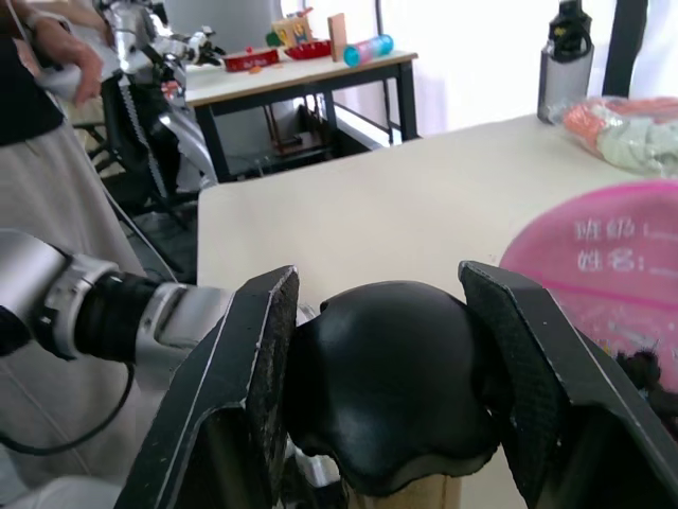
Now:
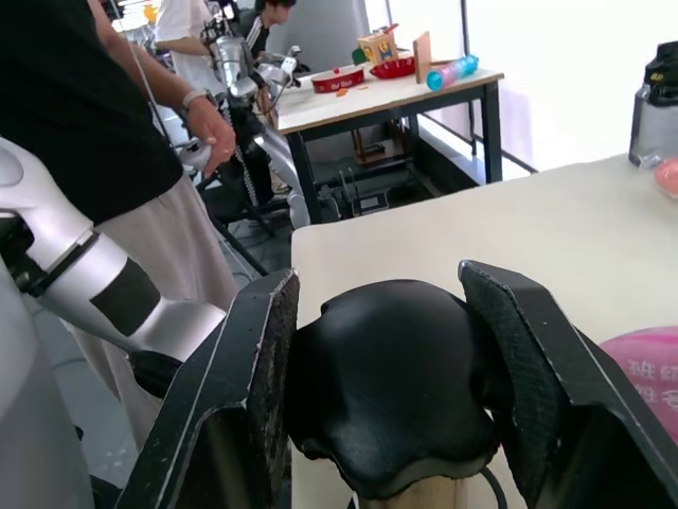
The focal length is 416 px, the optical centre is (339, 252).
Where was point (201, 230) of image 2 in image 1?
[90, 193]
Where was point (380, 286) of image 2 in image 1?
on the gripper
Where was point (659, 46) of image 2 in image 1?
[561, 4]
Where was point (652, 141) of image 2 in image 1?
[558, 94]
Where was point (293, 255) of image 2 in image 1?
[200, 214]
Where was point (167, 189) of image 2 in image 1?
[40, 134]
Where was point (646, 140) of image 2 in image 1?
[553, 94]
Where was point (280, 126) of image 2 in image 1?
[188, 99]
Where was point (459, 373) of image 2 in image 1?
on the gripper
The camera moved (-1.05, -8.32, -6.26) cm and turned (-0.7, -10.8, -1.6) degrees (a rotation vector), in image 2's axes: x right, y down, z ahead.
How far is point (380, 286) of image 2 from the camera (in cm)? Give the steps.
Match in image 1: it moves with the camera, so can't triangulate
Depth by eye ≈ 9.0 cm
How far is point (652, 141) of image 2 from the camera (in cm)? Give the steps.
Match in image 1: (558, 94)
Lens distortion: small
With the camera's turn undone = (558, 94) rotated by (0.7, 10.8, 1.6) degrees = (678, 75)
Disparity in y = 75 - 141 = -66 px
Pixels from centre = 75 - 252 = -177 px
Depth = (focal length · move down - pixels from centre · move ahead) / disparity = (416 · (-8.32) - (-177) · (-6.26)) / (-66) = (-3461.12 - 1108.02) / (-66) = -4569.14 / (-66) = 69.2 cm
